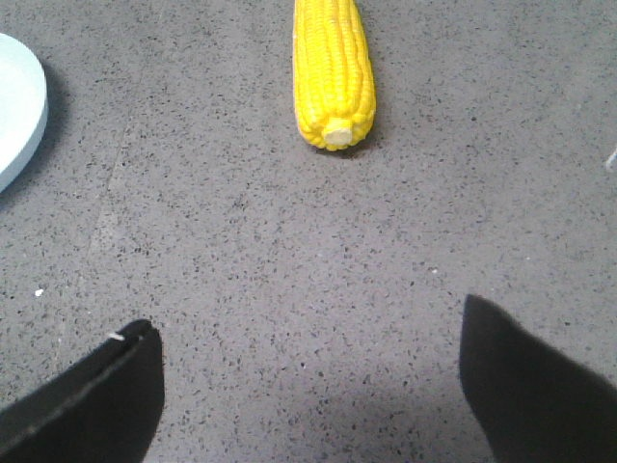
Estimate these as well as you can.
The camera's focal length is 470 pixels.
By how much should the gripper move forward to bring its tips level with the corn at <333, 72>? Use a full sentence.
Counting only the direction the gripper points, the corn at <333, 72> is ahead of the jaw tips by 20.2 cm.
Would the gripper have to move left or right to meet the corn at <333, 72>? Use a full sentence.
Relative to the end effector, the corn at <333, 72> falls on the right.
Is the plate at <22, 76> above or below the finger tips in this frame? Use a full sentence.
In the frame, the plate at <22, 76> is above the finger tips.
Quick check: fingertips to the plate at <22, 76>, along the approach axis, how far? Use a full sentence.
The axial distance from the jaws to the plate at <22, 76> is 25.4 cm.
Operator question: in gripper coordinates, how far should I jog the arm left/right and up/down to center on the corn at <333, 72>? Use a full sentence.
The sideways and vertical offset from the gripper's axis to the corn at <333, 72> is 1.2 cm to the right and 5.3 cm up.
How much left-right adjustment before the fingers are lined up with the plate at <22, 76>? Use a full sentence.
In the left-right direction, the plate at <22, 76> is displaced from the claw by 20.5 cm to the left.
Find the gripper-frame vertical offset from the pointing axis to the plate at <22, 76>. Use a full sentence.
The gripper's vertical error to the plate at <22, 76>, expressed in its own frame, is 4.7 cm up.
